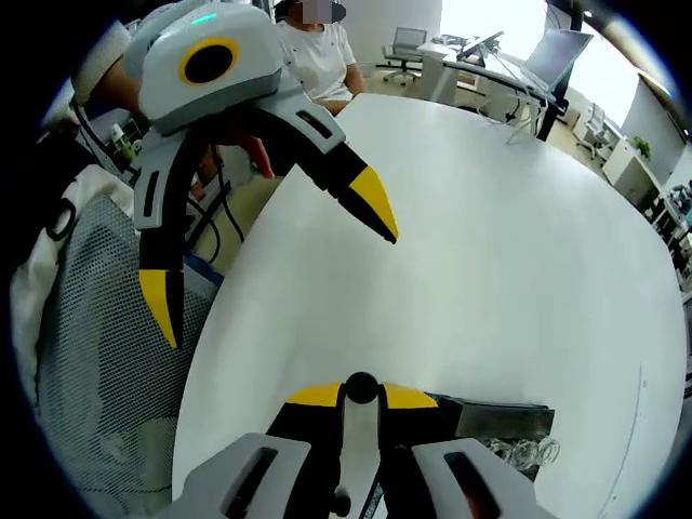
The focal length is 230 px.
Can you see whether the spot at (417, 265) or the small black rubber stopper at pixel (359, 385) is farther from the camera? The spot at (417, 265).
What is the distance between the small black rubber stopper at pixel (359, 385) and the spot at (373, 89), measured point to point? 3214 millimeters.
Is the camera closer to the spot at (470, 271) than to the spot at (375, 208)? Write 1 for yes and 0 for no. 0
Pick the farther one: the spot at (367, 357) or the spot at (373, 89). The spot at (373, 89).
Find the real distance, not the image one, between the spot at (417, 265) and the spot at (375, 208). 81 millimeters.
Could you estimate how far the spot at (191, 418) is from the camera? 140 millimeters.
